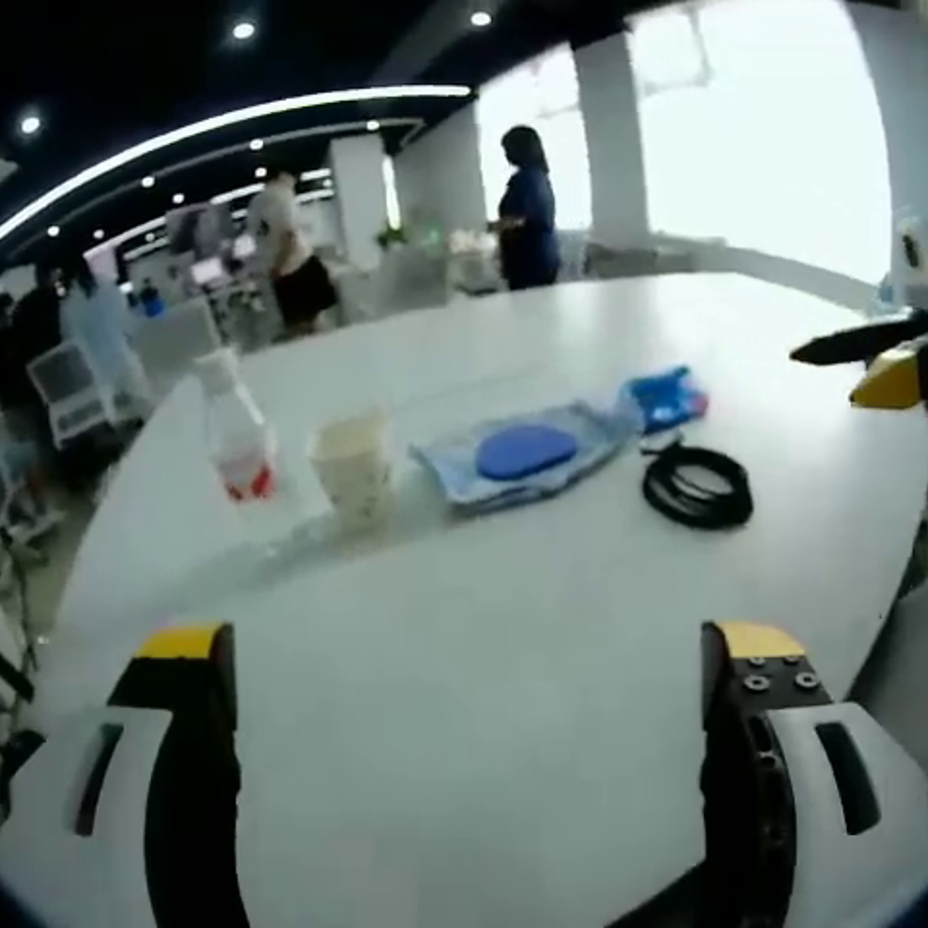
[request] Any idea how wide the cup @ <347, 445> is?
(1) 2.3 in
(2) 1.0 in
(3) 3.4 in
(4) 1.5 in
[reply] 1
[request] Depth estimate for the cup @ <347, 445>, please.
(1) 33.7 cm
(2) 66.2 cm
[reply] 1
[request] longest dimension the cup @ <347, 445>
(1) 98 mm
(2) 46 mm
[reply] 1
